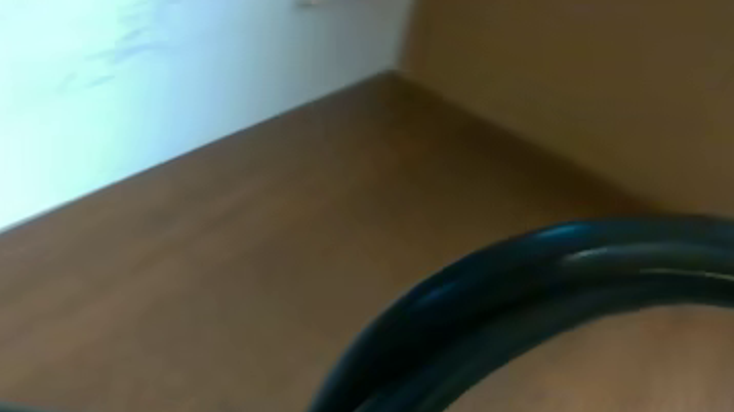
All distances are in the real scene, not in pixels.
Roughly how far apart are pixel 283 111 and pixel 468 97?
267mm

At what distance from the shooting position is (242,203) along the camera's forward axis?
0.655 m

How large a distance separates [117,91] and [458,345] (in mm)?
572

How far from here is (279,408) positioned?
0.473 metres

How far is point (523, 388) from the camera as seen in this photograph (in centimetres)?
54.1

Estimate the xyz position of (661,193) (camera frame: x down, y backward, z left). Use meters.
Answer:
(-0.013, -0.821, -0.347)

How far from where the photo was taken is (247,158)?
72.0 cm

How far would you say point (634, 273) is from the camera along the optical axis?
0.072 metres

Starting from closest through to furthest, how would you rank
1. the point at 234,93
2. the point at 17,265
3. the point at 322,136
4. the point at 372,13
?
the point at 17,265 → the point at 234,93 → the point at 322,136 → the point at 372,13

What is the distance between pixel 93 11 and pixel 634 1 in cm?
57.0

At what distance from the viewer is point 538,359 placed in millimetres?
571

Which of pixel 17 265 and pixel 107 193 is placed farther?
pixel 107 193

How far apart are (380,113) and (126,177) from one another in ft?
1.139

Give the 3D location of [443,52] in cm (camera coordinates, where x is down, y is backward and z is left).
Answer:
(-20.7, -92.6, -10.1)

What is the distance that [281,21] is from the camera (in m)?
0.720

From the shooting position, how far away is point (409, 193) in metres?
0.731

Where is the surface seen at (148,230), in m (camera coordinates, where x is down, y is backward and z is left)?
(0.023, -0.595, 0.200)

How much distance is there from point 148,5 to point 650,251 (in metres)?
0.568

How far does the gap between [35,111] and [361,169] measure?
0.350m

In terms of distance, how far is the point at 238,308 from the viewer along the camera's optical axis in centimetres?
54.2

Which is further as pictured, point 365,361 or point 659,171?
point 659,171

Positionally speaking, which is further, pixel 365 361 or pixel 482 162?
pixel 482 162

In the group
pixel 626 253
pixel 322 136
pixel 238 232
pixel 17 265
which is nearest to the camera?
pixel 626 253
